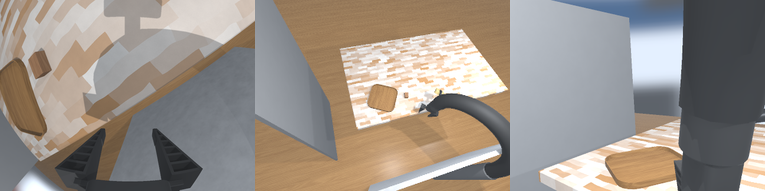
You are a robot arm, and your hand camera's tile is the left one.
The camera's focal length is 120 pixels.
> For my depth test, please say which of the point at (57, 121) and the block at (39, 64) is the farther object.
the point at (57, 121)
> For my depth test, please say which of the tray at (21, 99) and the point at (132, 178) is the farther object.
the point at (132, 178)
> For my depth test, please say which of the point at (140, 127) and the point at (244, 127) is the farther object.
the point at (140, 127)
